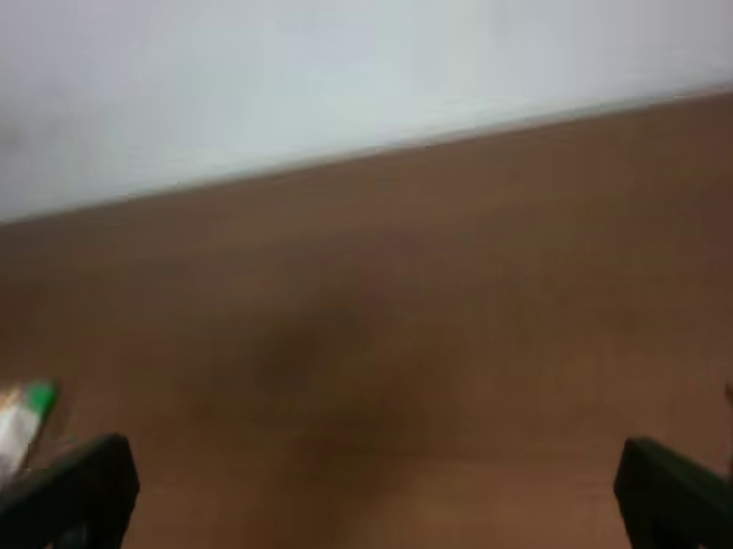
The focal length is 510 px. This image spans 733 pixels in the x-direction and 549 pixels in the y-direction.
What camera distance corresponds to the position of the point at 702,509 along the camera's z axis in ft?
0.23

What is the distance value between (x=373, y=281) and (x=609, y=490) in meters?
0.25

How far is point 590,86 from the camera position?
55.5 centimetres

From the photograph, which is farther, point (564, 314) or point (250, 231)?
point (250, 231)

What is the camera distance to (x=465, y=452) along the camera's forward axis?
1.106 feet

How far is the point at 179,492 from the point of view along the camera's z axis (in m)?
0.38

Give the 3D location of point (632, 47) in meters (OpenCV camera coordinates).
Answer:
(0.278, -0.238, 0.519)

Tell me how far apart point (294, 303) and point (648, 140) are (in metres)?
0.38

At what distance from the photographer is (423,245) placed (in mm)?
481

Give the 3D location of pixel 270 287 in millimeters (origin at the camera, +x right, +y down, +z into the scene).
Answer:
(-95, 13, 504)

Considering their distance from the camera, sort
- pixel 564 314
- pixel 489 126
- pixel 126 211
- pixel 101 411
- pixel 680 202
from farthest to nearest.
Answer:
pixel 126 211, pixel 489 126, pixel 101 411, pixel 680 202, pixel 564 314

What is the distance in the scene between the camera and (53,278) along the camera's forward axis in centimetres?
63.6

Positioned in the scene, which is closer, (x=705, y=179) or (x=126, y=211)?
(x=705, y=179)

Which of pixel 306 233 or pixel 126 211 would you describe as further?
pixel 126 211

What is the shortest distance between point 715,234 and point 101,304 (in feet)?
1.99

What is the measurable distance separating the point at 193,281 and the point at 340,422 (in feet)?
0.85

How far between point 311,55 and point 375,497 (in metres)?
0.47

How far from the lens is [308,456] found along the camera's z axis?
1.210 ft

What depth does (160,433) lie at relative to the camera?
1.387 feet

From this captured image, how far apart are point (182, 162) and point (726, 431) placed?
67.6 centimetres

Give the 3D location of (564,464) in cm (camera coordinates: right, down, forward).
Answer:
(12.4, 11.9, 31.3)

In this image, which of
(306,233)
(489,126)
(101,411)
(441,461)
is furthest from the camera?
(489,126)

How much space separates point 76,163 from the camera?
28.86 inches
